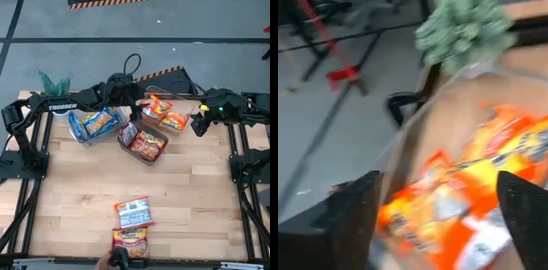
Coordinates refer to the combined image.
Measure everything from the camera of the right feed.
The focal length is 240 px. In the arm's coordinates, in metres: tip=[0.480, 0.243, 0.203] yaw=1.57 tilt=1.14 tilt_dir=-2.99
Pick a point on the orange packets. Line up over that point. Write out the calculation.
Orange packets: pixel (488, 180)
Going straight down, the gripper lands at: (469, 248)
Error right in the image ≈ 0.024 m
Error up in the image ≈ 0.046 m
Image right, in the arm's axes = (cos(yaw), sin(yaw)) = (cos(1.57), sin(1.57)) = (0.001, 1.000)
Image up, in the arm's axes = (-sin(yaw), cos(yaw)) = (-1.000, 0.001)
Move = error right × image right + error up × image up = 0.024 × (0.001, 1.000) + 0.046 × (-1.000, 0.001) = (-0.046, 0.024) m
Goal = tip + move = (0.480, 0.243) + (-0.046, 0.024) = (0.434, 0.267) m
Length of the move = √((-0.046)² + 0.024²) = 0.052 m
Already lined up (within 0.02 m)? 0.052 ≥ 0.02, so no
